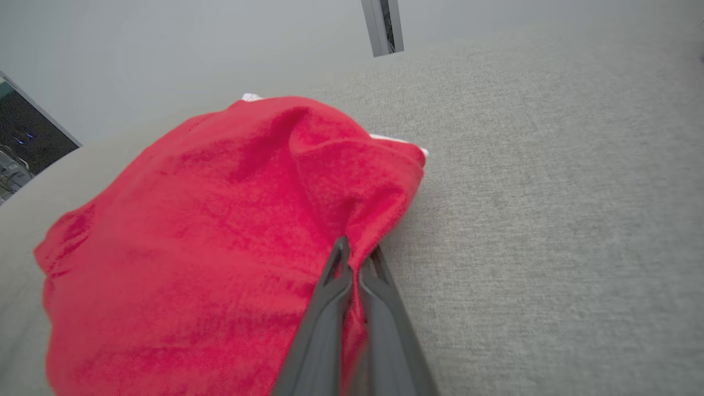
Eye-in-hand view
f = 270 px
distance from the red cloth near (219, 247) to pixel (603, 54): 11 inches
3D dist pixel (606, 284) to pixel (383, 229): 3 inches
camera proximity pixel (495, 114) vs the red cloth near (219, 247): the red cloth near (219, 247)
pixel (552, 265) → pixel (229, 244) length: 5 inches
